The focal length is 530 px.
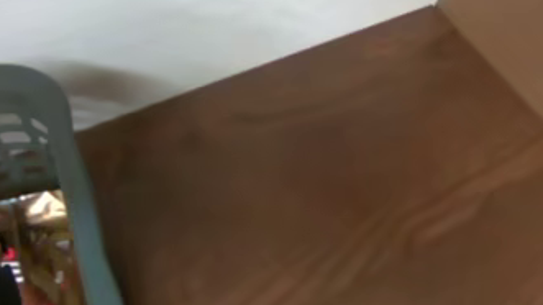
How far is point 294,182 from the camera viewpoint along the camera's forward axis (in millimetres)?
696

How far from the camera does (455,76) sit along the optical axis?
0.78m

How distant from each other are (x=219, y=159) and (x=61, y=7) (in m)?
0.26

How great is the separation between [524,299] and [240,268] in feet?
1.08

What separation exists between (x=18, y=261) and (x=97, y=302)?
0.507 feet

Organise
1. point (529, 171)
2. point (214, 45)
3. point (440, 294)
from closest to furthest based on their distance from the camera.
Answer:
point (440, 294)
point (529, 171)
point (214, 45)

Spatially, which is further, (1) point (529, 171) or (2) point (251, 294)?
(1) point (529, 171)

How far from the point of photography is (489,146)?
2.317ft

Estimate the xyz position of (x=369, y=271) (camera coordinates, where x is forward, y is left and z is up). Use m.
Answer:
(0.624, -0.117, -0.139)

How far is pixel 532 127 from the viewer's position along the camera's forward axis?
71.9 centimetres

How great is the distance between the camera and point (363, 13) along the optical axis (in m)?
0.82

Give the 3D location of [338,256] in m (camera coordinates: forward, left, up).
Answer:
(0.636, -0.081, -0.123)

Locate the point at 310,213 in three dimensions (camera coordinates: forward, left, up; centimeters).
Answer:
(67.0, -5.1, -7.6)

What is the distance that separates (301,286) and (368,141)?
22.0 centimetres

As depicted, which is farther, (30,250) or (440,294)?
(440,294)

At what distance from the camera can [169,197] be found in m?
0.70

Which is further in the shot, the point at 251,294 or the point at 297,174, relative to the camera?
the point at 297,174

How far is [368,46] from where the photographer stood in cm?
82.6

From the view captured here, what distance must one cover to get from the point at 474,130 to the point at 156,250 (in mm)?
450

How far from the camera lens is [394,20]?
0.85 metres

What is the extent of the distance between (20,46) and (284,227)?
0.37 meters

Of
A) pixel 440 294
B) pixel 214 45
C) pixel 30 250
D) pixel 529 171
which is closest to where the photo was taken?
pixel 30 250

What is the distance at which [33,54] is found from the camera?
65.5cm
